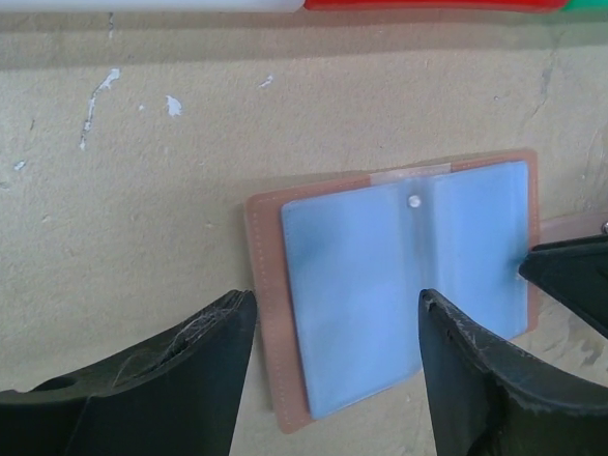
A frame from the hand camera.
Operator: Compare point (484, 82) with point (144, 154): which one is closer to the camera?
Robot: Point (144, 154).
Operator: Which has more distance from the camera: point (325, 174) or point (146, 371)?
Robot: Point (325, 174).
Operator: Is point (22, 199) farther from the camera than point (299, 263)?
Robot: No.
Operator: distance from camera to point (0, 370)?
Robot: 6.6 inches.
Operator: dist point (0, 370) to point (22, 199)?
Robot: 2.4 inches.
